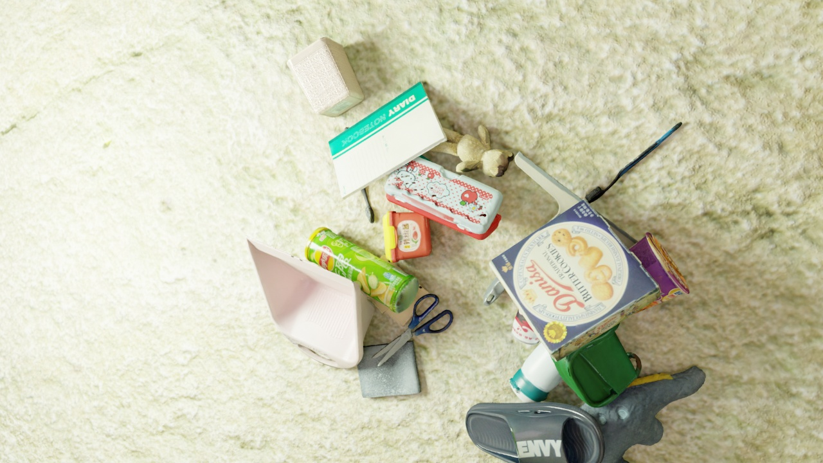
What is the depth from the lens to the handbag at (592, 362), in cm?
91.5
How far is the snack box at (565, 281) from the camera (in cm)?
88.7
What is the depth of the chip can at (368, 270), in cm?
105.6
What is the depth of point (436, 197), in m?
0.946
